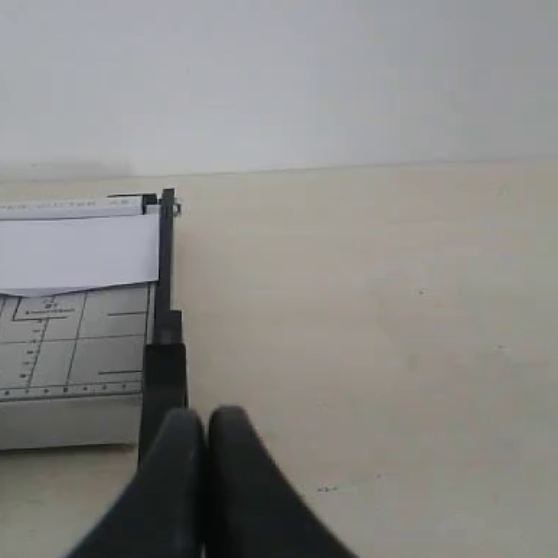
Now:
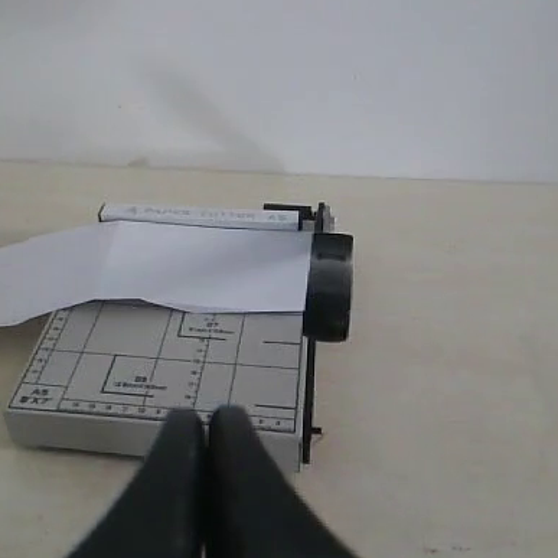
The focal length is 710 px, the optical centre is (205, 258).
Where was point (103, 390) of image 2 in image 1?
out of view
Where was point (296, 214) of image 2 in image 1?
[139, 198]
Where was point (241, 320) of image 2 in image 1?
[83, 298]
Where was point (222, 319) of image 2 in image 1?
[62, 299]
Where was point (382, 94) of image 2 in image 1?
[218, 84]
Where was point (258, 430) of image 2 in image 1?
[101, 396]
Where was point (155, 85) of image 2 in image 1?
out of view
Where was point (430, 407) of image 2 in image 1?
[287, 363]
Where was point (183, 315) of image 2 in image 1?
[19, 300]
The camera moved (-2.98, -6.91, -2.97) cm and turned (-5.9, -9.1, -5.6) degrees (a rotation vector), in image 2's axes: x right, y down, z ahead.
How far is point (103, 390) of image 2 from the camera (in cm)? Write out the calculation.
Match in image 1: out of view, so can't triangulate
Depth ≈ 44.4 cm
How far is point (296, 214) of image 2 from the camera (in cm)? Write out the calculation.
Match in image 1: (139, 198)
Lens distortion: small
With the camera's turn undone = (139, 198) rotated by (5.9, 9.1, 5.6) degrees = (262, 123)
Parallax in y = 123 − 214 = -91 px
Pixels from centre = 123 − 258 = -135 px
Depth = (focal length × move down − pixels from centre × move ahead) ÷ parallax = (710 × (-6.91) − (-135) × (-2.97)) ÷ (-91) = (-4906.1 − 400.95) ÷ (-91) = -5307.05 ÷ (-91) = 58.3 cm
